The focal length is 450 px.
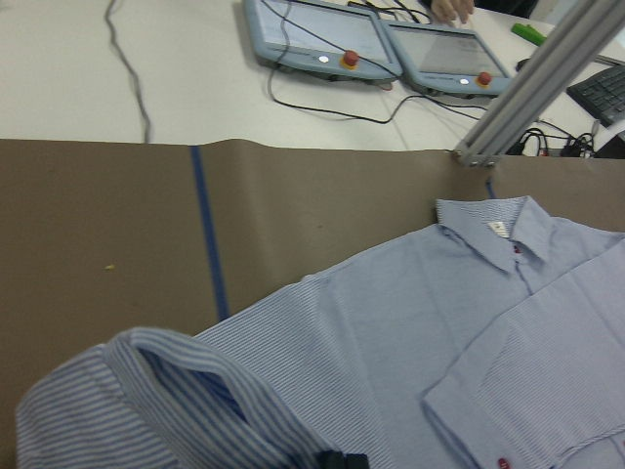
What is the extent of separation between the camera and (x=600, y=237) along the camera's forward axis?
65.5 cm

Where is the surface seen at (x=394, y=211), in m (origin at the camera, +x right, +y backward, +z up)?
(0.096, -0.541, 0.031)

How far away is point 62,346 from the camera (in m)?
0.336

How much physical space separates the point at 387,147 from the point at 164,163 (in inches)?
17.39

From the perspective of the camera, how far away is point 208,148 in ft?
1.630

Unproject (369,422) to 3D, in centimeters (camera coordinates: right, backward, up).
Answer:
(4.7, -38.1, -15.5)

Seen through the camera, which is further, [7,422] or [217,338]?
[217,338]

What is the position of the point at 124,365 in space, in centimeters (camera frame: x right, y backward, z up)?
(-8.9, -21.4, -6.1)

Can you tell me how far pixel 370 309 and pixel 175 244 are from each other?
19.6 cm

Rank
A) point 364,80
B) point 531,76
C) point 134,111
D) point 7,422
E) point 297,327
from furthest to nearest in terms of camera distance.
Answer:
point 364,80, point 134,111, point 531,76, point 297,327, point 7,422

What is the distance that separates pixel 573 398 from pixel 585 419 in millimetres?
22

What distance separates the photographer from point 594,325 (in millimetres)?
541

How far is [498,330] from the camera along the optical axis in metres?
0.487

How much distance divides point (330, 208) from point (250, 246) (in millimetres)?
112

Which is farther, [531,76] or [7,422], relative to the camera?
[531,76]

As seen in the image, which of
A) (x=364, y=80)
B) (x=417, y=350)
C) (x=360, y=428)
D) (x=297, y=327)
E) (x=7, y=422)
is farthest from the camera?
(x=364, y=80)

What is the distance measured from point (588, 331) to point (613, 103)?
0.947 m

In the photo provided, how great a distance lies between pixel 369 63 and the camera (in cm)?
86.5

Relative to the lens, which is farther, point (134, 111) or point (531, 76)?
point (134, 111)

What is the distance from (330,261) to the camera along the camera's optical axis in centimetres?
46.7

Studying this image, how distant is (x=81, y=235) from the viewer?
1.284 feet

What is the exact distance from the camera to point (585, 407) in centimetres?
46.4

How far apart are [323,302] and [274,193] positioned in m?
0.135
